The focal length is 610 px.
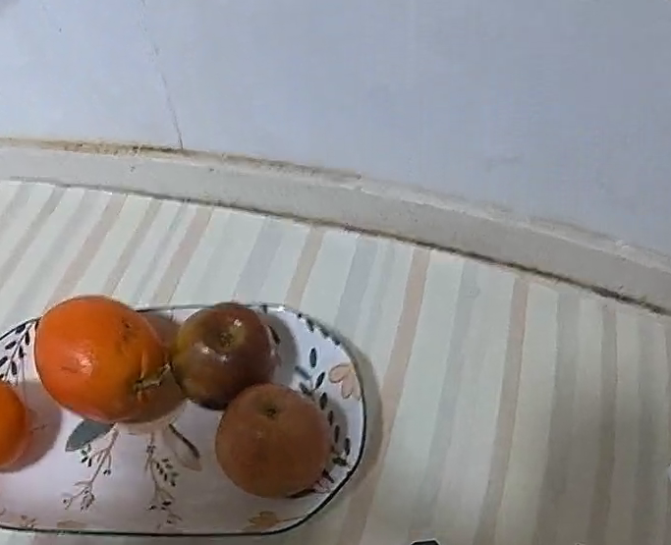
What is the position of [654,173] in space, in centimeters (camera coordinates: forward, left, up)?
(39.0, -23.3, 7.8)

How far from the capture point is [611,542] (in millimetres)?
343

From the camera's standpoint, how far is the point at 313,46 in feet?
1.273

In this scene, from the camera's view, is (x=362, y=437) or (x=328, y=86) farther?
(x=328, y=86)

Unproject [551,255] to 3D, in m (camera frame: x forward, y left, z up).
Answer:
(0.462, -0.173, 0.018)

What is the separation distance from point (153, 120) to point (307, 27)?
0.159 meters

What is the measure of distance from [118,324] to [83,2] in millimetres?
238

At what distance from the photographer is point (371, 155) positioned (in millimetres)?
451

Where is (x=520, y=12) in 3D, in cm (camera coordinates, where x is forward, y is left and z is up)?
(33.4, -12.0, 15.8)

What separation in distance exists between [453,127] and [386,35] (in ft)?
0.262

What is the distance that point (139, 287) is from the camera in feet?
1.476

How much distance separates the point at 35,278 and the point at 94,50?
193 mm

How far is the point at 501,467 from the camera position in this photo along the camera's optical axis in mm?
373

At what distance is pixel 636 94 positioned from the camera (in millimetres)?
351

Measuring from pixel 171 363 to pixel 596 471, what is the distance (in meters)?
0.293

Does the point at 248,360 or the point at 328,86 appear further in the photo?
the point at 328,86

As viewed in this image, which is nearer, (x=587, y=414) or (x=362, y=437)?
(x=362, y=437)

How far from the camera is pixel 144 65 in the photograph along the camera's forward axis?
1.381 ft

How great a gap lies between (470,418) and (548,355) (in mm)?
85

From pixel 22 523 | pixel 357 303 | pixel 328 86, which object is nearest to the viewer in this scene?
pixel 22 523

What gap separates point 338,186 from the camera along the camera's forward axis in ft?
1.531

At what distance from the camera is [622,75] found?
34.4 cm

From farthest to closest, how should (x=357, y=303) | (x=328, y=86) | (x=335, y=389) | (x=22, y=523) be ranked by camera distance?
(x=357, y=303), (x=328, y=86), (x=335, y=389), (x=22, y=523)
